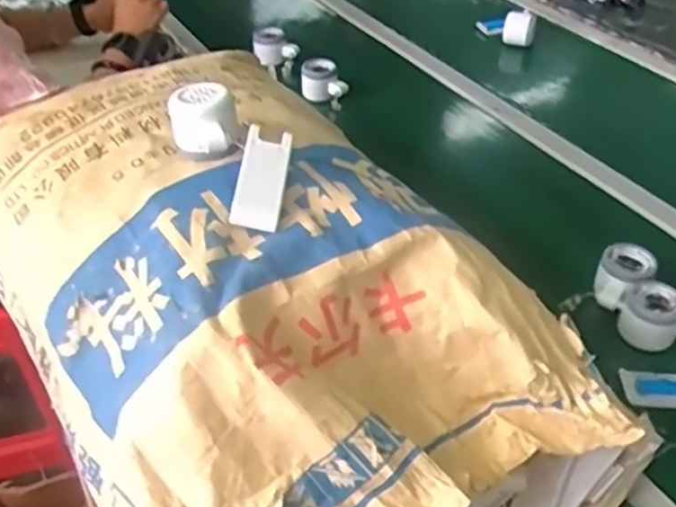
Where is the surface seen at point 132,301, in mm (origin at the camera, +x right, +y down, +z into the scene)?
(-165, 39, 571)

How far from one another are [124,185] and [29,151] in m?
0.177

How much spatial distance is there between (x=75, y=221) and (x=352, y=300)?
0.274m

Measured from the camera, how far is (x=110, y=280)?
599 mm

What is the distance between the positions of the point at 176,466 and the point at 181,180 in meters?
0.259

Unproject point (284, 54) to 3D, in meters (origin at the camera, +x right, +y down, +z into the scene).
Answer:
(-0.104, -0.388, 1.387)

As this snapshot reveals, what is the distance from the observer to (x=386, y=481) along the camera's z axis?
49.6 centimetres

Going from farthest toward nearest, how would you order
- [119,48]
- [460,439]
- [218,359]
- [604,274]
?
[119,48]
[604,274]
[460,439]
[218,359]

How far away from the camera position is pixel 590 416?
0.553m

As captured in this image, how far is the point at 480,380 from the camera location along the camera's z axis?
1.926ft

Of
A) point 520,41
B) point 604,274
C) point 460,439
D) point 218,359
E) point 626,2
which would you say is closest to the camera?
point 218,359

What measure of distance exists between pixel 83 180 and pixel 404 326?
33.8 centimetres

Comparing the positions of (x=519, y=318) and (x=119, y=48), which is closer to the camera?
(x=519, y=318)

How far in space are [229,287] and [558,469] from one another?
12.55 inches

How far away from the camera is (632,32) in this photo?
60.78 inches

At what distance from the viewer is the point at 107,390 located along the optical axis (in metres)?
0.551

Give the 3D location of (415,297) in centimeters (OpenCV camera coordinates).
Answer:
(6.3, 3.6, 58.5)

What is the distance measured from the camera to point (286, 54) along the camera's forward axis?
4.561ft

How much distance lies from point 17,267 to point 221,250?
26.2 cm

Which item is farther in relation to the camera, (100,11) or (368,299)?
(100,11)

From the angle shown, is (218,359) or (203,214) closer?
(218,359)

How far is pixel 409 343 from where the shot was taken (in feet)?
1.927

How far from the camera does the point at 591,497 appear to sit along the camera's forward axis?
24.15 inches
